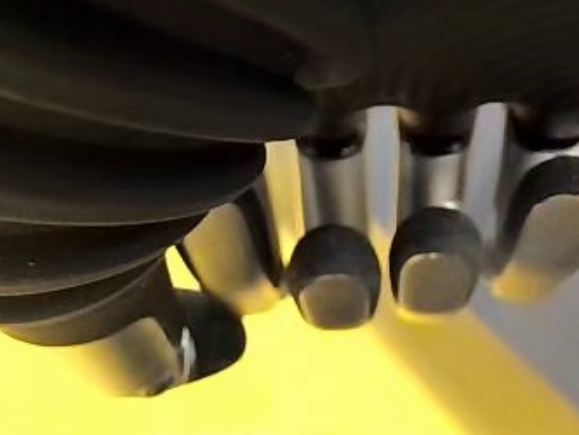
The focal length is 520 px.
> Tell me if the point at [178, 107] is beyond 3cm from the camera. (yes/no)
Yes.
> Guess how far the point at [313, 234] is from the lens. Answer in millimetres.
I'd say 117mm.
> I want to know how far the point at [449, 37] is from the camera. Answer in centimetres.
Its depth is about 7.1cm.
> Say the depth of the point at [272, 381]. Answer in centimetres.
The camera is 25.4cm from the point at [272, 381].
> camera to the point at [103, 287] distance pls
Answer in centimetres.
Maybe 7.3cm.
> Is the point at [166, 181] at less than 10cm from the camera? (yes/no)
Yes.
